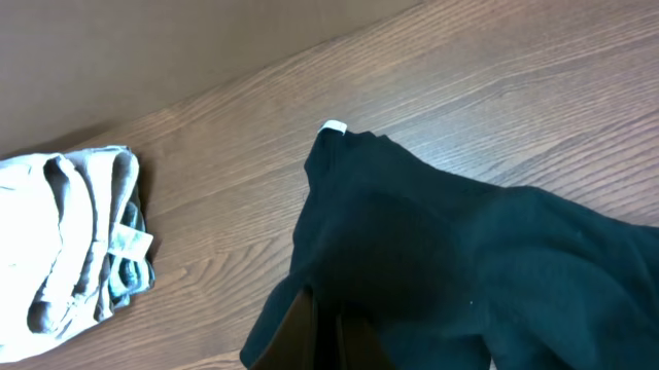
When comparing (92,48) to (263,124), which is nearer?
(92,48)

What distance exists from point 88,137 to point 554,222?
663mm

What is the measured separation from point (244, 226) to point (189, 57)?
9.16 inches

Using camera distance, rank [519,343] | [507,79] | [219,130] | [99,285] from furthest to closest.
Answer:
[219,130]
[507,79]
[99,285]
[519,343]

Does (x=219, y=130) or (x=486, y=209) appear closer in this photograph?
(x=486, y=209)

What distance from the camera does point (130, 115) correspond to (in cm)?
51.2

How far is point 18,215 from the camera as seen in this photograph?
408 millimetres

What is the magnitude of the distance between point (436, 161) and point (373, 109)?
0.364 ft

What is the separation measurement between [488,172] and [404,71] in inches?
6.96

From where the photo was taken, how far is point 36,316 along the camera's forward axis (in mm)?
380

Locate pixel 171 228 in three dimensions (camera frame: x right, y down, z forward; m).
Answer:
(-0.228, 0.061, 0.478)

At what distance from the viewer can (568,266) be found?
1.090 feet

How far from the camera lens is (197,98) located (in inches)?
20.28

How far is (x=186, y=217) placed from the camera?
477mm

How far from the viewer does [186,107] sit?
1.690 ft

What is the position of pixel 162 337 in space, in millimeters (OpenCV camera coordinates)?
(-227, 204, 447)

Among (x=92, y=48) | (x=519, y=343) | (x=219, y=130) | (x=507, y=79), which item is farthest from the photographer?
(x=219, y=130)

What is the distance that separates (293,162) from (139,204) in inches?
9.54

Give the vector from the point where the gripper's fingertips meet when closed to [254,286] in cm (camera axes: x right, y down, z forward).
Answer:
(-9.8, 9.7, 34.3)

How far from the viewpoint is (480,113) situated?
0.431m

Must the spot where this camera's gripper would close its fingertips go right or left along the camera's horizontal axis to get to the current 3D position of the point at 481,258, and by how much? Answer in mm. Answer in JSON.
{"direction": "right", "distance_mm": 159}

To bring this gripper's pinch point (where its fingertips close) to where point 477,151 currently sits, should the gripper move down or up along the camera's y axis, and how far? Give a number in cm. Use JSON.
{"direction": "up", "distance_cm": 7.8}

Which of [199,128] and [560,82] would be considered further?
[199,128]

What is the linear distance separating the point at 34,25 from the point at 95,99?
0.459 feet

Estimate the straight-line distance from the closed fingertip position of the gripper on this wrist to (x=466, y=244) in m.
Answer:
0.300

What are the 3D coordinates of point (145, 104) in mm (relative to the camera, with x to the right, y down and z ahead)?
(-276, -123, 497)

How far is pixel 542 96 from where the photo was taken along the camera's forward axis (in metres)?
0.421
